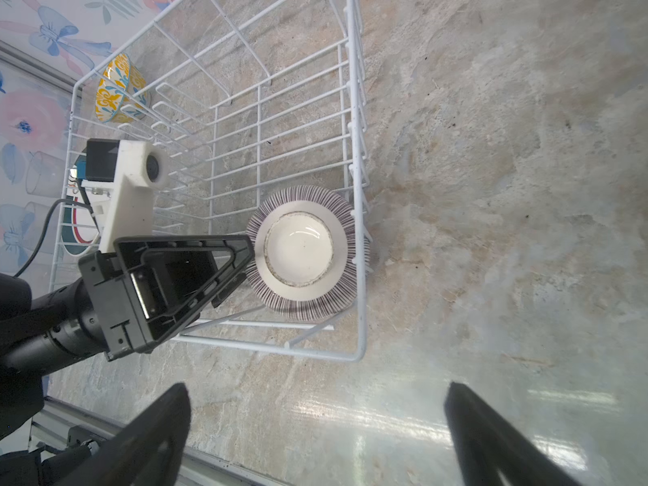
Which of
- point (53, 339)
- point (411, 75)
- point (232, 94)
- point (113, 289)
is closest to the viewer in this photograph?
point (113, 289)

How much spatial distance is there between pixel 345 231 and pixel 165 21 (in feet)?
1.980

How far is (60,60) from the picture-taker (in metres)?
0.645

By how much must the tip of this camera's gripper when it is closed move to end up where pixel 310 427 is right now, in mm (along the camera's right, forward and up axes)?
(-10, 179, -123)

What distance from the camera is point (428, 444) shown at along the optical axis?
223 millimetres

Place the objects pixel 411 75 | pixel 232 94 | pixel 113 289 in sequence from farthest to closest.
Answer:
pixel 232 94 → pixel 411 75 → pixel 113 289

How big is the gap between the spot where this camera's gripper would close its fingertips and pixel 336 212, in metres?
0.146

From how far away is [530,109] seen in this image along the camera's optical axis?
220 millimetres

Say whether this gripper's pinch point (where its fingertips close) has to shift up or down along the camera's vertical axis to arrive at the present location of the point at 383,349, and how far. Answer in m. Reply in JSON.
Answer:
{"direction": "down", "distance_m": 0.041}

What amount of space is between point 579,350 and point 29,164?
101.6 cm

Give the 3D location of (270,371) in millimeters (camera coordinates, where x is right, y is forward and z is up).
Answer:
(-61, 306, -135)

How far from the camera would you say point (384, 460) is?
0.778 feet

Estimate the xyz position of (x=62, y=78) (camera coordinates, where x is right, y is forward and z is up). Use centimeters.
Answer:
(-67.1, 68.2, 39.7)

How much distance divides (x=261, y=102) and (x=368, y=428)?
0.375 m

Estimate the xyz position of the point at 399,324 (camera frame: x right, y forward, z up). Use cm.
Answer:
(6.7, 24.6, -6.8)

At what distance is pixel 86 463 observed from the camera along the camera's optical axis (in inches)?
2.46

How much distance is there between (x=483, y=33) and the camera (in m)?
0.244

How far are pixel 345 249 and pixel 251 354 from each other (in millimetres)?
192

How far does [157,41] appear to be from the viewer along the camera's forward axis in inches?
21.02

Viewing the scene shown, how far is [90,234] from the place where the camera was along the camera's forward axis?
0.498m

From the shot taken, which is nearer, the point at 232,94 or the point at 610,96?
the point at 610,96

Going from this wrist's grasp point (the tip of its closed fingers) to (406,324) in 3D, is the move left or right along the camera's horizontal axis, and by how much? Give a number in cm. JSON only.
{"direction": "right", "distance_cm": 7.6}

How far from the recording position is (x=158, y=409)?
0.079 m

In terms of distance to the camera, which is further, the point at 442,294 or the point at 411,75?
the point at 411,75

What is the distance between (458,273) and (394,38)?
0.766ft

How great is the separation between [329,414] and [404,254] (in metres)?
0.163
